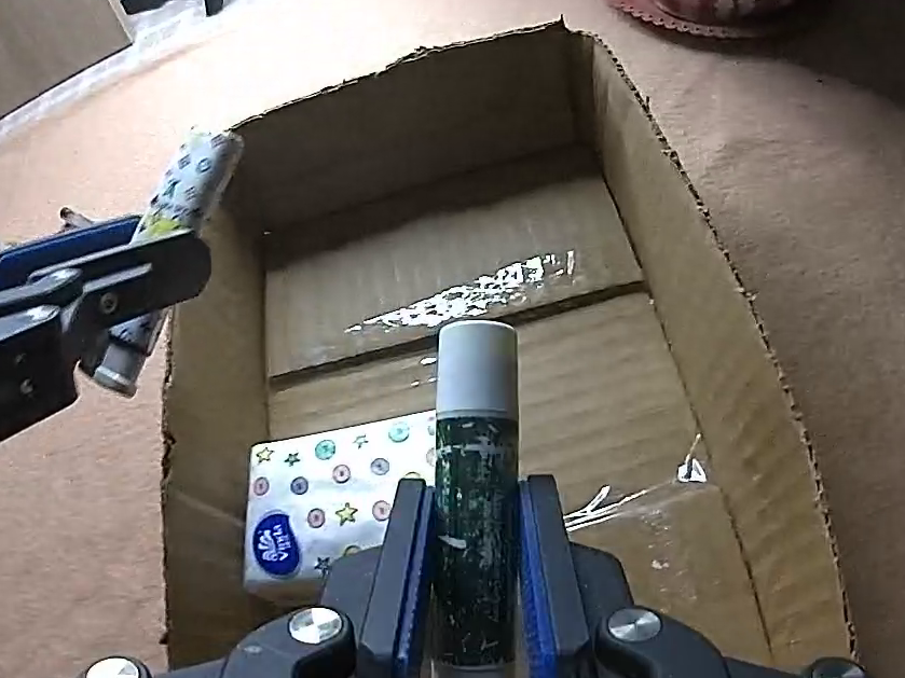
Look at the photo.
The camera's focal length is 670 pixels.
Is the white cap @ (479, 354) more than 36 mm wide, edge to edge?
No.

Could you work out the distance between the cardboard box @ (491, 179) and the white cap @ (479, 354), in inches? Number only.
7.0

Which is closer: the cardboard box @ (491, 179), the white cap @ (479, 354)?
white cap

